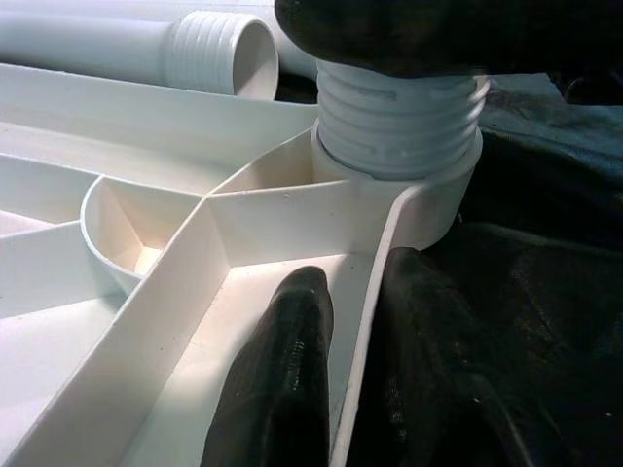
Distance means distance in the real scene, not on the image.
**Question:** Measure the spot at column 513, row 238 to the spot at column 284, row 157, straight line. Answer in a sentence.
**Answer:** A straight line from the spot at column 513, row 238 to the spot at column 284, row 157 would be 7.9 cm long.

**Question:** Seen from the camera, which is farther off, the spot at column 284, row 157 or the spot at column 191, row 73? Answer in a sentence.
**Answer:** Of the two, the spot at column 284, row 157 and the spot at column 191, row 73, the farther is the spot at column 191, row 73.

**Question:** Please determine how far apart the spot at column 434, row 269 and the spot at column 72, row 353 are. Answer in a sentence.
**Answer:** Measured point to point, the spot at column 434, row 269 and the spot at column 72, row 353 are 10.8 cm apart.

